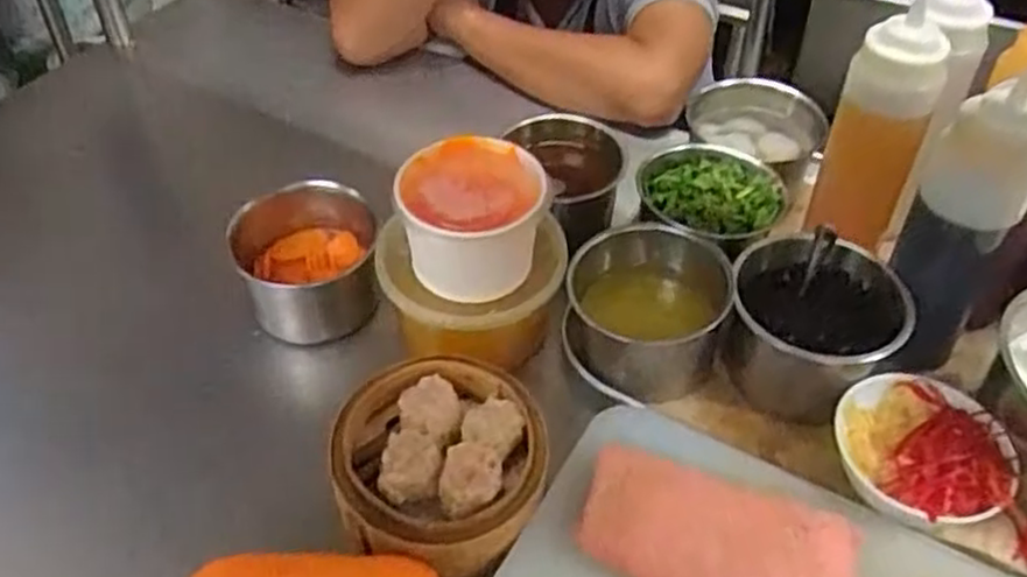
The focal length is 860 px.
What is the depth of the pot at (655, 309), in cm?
67.4
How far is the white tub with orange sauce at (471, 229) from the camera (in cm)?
65.2
